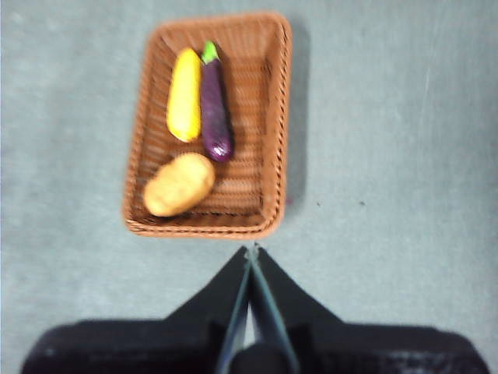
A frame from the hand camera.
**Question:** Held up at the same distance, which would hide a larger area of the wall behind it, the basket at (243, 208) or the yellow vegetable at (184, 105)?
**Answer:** The basket.

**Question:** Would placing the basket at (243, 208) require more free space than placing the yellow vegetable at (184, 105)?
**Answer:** Yes.

